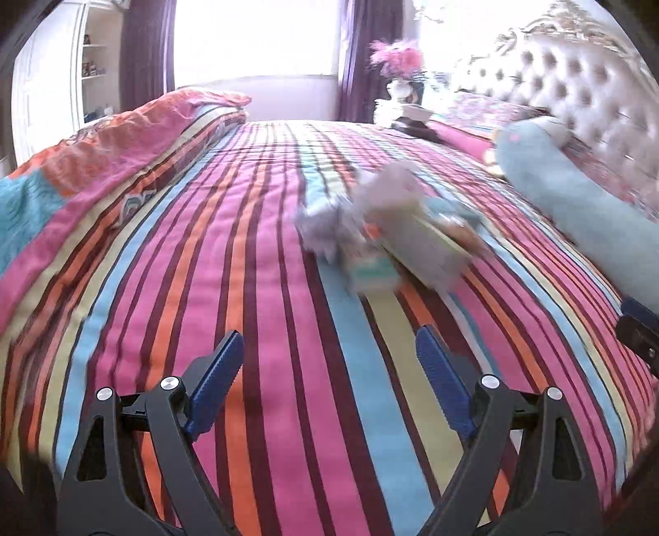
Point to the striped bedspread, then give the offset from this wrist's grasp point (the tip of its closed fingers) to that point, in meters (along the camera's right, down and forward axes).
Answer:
(255,256), offset (-0.083, -0.049, 0.151)

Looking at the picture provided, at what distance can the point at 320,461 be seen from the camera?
0.13 m

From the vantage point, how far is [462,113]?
97.1cm

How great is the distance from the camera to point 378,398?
0.550ft

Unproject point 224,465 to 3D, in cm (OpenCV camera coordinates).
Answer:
(-6.9, 12.9, 11.8)

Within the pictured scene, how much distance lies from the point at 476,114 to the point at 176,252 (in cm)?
130.4

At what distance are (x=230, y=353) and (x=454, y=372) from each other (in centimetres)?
8.6

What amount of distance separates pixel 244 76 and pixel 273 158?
7.162 ft

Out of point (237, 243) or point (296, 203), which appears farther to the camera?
point (296, 203)

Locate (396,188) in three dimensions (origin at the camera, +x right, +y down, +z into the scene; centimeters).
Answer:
(6.7, -8.0, 23.7)

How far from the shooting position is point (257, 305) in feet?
0.75

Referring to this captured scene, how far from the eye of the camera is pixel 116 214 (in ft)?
0.96

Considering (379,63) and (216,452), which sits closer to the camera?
(216,452)

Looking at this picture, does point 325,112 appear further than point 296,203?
Yes

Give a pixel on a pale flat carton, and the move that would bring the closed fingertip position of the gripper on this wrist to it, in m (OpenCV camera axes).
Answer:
(424, 243), offset (0.096, -0.059, 0.109)

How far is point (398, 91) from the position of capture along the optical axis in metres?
1.52

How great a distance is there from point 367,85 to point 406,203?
240.6 cm

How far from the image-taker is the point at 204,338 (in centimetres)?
19.2

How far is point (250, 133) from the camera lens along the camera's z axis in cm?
84.5
